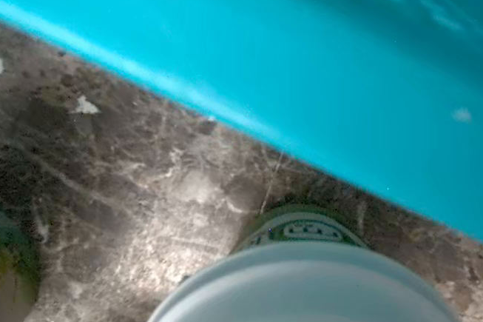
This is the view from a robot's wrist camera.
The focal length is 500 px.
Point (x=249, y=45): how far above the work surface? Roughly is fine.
4 inches
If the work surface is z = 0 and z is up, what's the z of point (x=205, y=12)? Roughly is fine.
4 inches
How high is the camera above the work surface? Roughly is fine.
6 inches
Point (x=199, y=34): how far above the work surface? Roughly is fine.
4 inches
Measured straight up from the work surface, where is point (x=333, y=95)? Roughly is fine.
4 inches
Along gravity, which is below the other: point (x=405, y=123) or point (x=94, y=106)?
point (x=94, y=106)
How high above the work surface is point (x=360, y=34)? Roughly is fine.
4 inches
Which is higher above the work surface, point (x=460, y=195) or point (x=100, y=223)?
point (x=460, y=195)
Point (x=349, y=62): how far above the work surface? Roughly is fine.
4 inches
